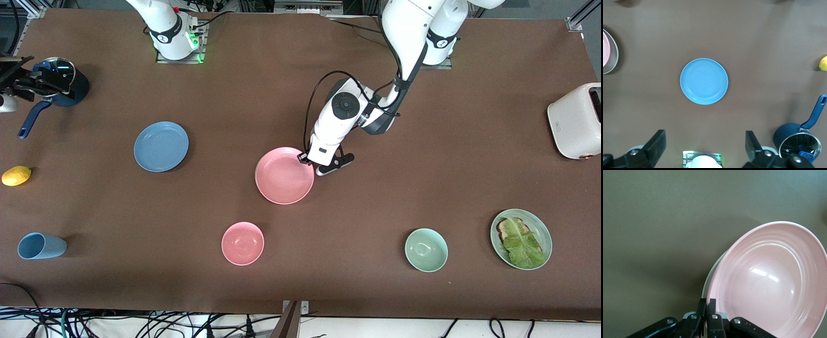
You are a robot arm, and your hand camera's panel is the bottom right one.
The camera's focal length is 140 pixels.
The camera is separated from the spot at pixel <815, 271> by 7 in.
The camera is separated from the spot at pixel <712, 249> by 8 in.
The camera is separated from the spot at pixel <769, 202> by 8 in.
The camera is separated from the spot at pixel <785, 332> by 7 in.
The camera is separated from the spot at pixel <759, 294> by 7 in.
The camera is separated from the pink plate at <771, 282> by 7 in.
